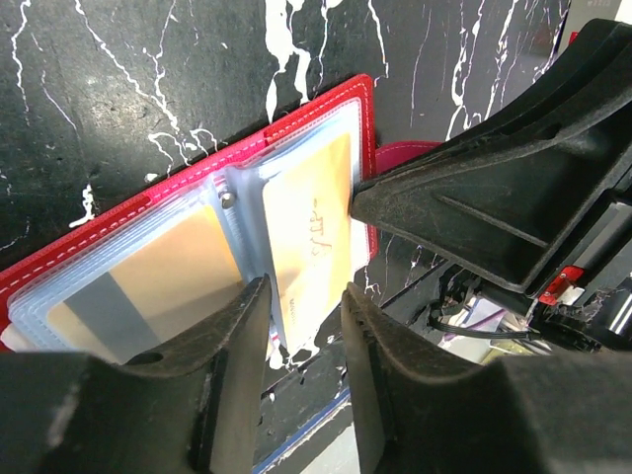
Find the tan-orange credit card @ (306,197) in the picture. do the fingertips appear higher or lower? lower
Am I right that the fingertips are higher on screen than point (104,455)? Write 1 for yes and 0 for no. 1
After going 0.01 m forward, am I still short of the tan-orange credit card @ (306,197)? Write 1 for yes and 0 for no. 1
